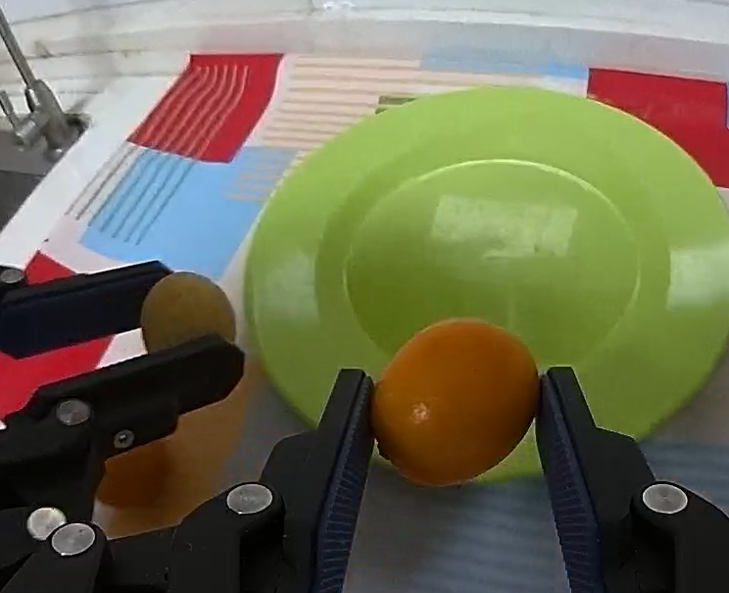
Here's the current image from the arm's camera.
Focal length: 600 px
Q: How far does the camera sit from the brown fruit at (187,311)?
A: 16.8 cm.
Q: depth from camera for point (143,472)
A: 21.6 cm.
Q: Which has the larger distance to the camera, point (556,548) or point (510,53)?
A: Point (510,53).
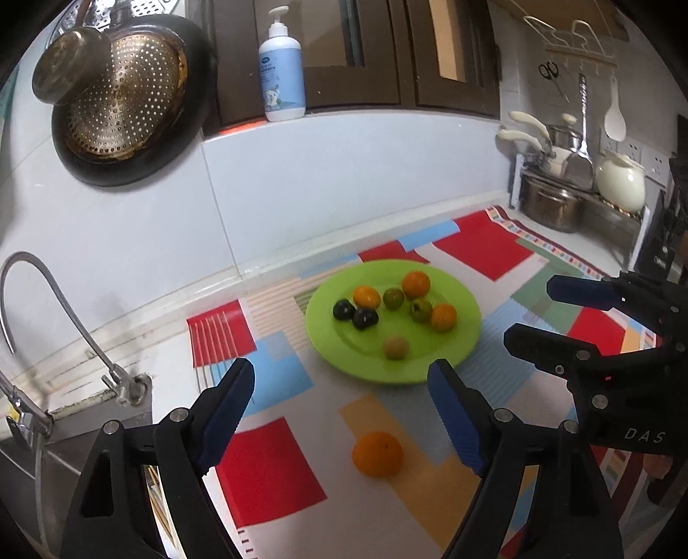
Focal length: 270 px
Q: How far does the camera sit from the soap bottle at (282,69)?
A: 24.7 cm.
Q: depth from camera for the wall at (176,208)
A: 27.7 cm.
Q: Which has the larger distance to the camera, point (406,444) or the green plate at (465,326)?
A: The green plate at (465,326).
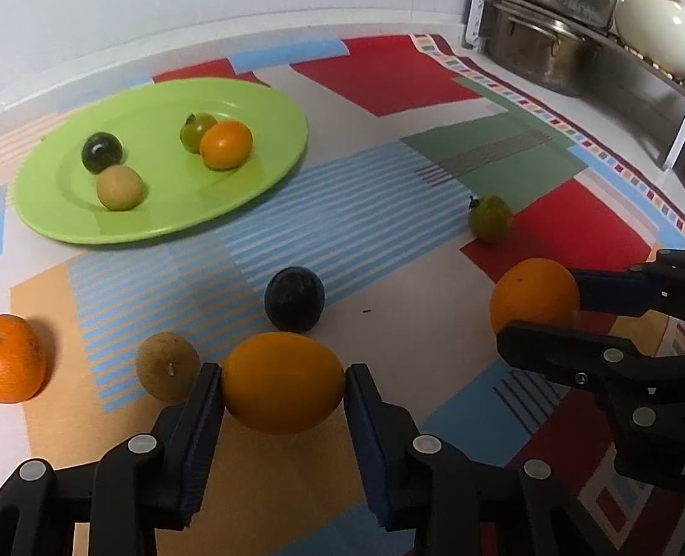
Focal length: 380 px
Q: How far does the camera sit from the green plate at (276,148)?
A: 23.2 cm.
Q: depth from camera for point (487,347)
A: 17.0 cm.
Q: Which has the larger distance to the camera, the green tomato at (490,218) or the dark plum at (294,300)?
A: The green tomato.
